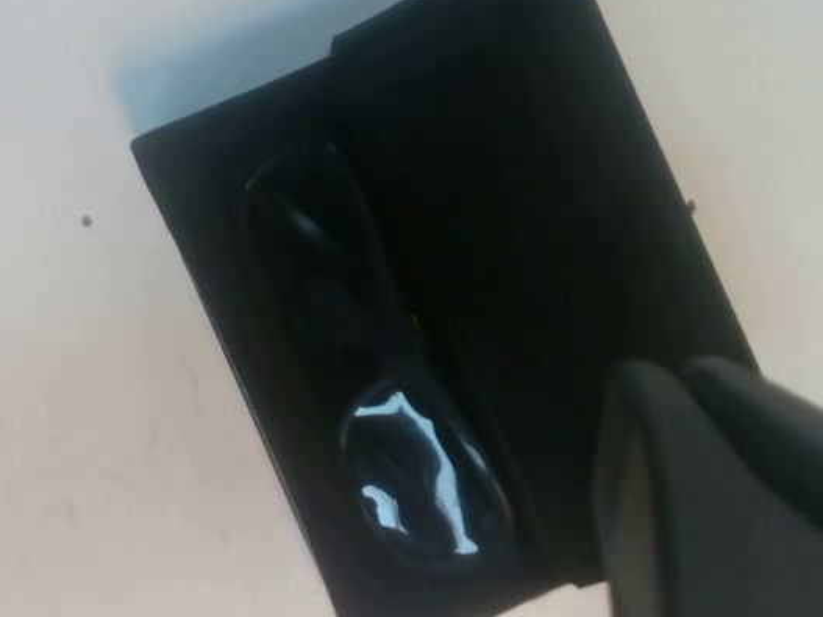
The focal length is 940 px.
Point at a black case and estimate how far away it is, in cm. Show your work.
Location: (481, 110)
Opposite edges: (345, 34), (589, 581)
Apparent span = √((589 − 345)² + (581 − 34)²) = 599 px
Real span ≈ 17.0 cm
Distance = focal length × real span ÷ apparent span = 940 × 17.0 ÷ 599 = 26.7 cm
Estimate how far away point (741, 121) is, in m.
0.31
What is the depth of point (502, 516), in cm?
27.1
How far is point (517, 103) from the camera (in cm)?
26.0
